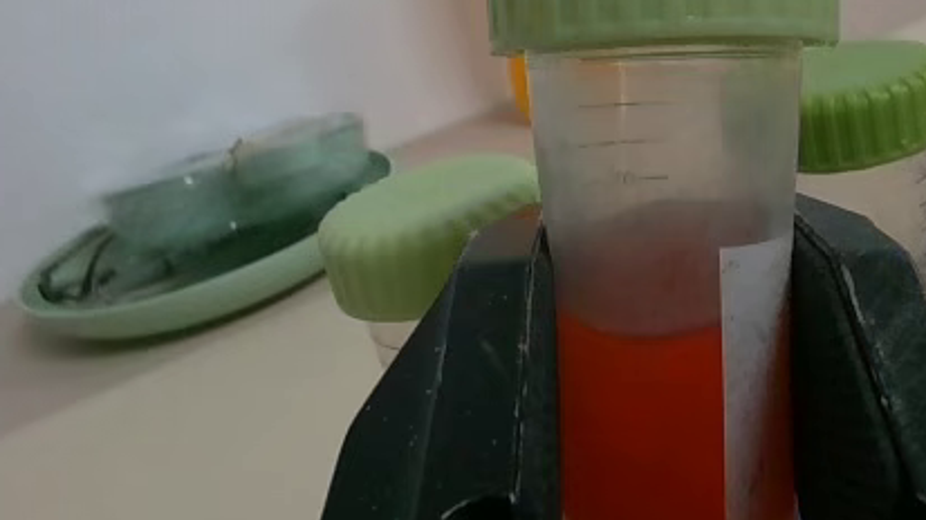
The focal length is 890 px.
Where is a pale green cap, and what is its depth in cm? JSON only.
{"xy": [391, 243], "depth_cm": 12.5}
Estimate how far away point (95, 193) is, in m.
0.525
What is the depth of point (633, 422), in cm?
7.8
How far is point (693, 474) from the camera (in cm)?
7.8
